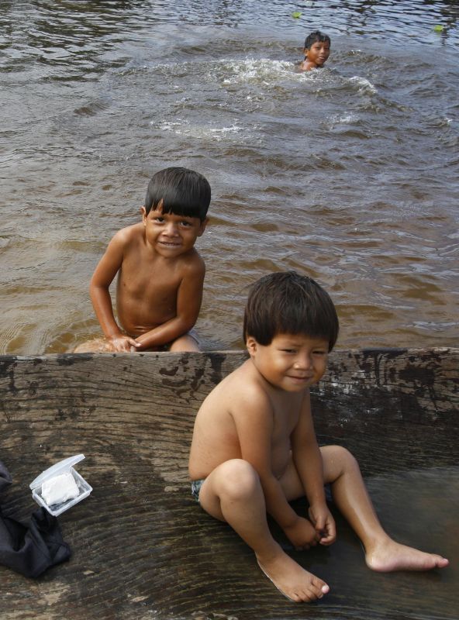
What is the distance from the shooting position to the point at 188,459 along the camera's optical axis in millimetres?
2457

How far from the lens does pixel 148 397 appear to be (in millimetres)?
2518

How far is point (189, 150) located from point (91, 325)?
3364 millimetres

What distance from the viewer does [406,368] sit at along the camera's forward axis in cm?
261

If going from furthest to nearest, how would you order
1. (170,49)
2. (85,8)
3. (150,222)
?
(85,8) > (170,49) > (150,222)

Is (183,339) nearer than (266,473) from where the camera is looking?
No

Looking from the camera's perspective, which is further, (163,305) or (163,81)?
(163,81)

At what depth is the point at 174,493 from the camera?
2346 millimetres

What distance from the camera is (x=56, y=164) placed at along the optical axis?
646 centimetres

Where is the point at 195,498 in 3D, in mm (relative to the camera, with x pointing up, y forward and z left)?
(-639, 2307, 114)

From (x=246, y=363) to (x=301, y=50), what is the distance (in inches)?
425

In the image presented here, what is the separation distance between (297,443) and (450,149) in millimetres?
6525

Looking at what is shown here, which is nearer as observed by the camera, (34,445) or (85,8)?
(34,445)

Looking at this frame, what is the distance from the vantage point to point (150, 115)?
8.05 m

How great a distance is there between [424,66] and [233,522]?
431 inches

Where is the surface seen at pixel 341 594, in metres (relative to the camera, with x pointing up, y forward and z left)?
(-0.86, 2.06, -0.34)

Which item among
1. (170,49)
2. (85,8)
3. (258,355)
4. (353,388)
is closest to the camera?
(258,355)

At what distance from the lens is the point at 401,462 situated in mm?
2584

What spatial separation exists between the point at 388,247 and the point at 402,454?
10.2 ft

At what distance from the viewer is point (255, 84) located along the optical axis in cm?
964

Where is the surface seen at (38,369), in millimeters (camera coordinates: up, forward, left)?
(-210, 2412, 676)

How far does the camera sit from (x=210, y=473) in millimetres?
2146

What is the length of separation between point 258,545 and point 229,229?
12.5ft
